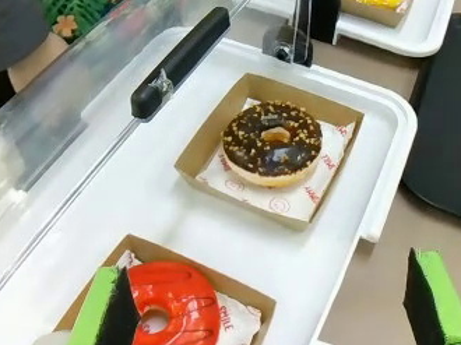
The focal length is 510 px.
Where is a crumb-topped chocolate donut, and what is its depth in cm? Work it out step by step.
Pixel: (274, 140)
Edge pixels: (222, 144), (320, 144)
Span in the image = 320 - 222 = 98 px
Actual span ≈ 8.9 cm
Depth = focal length · actual span / span in the image = 510 · 8.9 / 98 = 46.3 cm
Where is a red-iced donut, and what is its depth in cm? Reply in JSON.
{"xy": [175, 289], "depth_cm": 34.8}
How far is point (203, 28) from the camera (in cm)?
28.6
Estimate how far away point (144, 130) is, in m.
0.506
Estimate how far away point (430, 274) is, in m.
0.118
